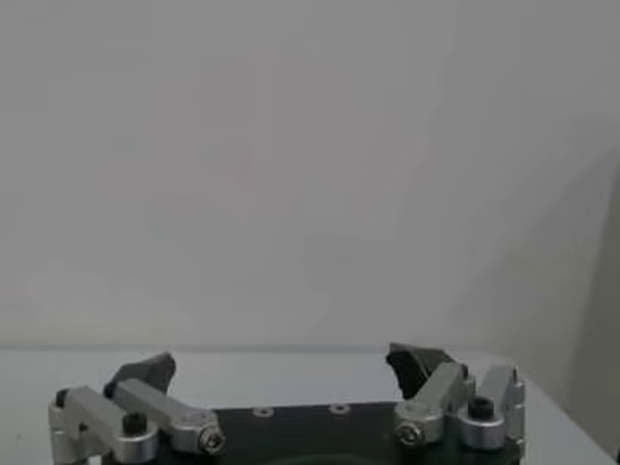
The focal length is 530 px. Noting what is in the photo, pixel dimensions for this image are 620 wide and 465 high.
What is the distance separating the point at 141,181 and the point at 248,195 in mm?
103

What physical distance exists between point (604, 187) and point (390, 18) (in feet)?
0.84

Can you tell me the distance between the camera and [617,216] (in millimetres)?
525

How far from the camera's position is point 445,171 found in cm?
50.9

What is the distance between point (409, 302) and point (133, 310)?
27.7cm

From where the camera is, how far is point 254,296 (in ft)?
1.71

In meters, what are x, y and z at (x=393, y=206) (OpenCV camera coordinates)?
(0.078, -0.024, 0.512)

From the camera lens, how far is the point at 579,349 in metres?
0.55

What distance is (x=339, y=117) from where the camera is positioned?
0.49 meters

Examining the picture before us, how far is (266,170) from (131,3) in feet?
0.62

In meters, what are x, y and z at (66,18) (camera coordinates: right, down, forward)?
(-0.217, -0.190, 0.448)

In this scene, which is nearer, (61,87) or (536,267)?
(61,87)

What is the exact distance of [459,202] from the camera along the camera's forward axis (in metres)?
0.52

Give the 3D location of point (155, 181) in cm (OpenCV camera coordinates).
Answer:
(-14.7, -4.8, 48.8)

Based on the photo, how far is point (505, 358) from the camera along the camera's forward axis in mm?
545

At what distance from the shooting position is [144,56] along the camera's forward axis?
46.1 cm

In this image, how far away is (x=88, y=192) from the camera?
19.08 inches

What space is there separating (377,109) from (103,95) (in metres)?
0.25

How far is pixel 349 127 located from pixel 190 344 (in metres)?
0.27

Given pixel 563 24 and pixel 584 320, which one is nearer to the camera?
pixel 563 24

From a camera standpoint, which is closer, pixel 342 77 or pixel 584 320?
pixel 342 77
